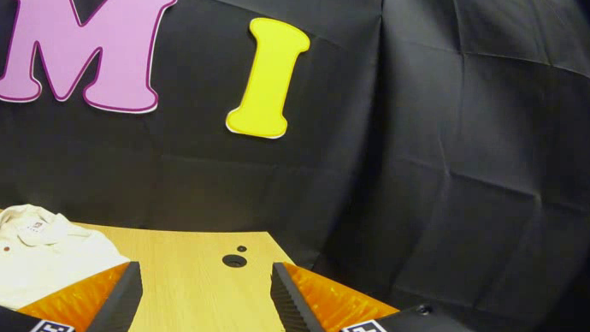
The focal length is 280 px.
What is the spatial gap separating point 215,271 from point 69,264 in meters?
0.290

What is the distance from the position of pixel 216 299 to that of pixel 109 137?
418 mm

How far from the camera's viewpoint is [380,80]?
782mm

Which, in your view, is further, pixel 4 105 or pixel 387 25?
pixel 387 25

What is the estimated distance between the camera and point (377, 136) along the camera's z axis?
0.787 m

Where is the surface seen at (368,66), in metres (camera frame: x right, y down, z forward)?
(0.231, -0.312, 0.735)

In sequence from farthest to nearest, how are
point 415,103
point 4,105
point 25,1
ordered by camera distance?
point 415,103
point 4,105
point 25,1

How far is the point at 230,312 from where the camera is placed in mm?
400

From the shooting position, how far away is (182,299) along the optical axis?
0.399 m

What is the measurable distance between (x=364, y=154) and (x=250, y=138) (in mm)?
392

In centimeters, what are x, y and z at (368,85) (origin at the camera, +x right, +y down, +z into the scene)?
(23.0, -25.6, 75.9)

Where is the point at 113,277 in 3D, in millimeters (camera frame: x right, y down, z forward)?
(-82, 65, 102)

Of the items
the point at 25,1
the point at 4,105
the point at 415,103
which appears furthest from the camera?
the point at 415,103

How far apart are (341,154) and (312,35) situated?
37.3cm

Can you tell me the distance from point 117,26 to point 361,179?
30.33 inches

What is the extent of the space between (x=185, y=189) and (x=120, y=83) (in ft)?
1.002

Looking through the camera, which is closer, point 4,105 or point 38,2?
point 38,2

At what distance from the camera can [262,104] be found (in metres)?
0.593

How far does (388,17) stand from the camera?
72.4 cm

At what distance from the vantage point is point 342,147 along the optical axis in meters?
0.778

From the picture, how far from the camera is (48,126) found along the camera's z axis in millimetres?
371

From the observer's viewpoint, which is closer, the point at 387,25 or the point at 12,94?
the point at 12,94

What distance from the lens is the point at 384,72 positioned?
764mm
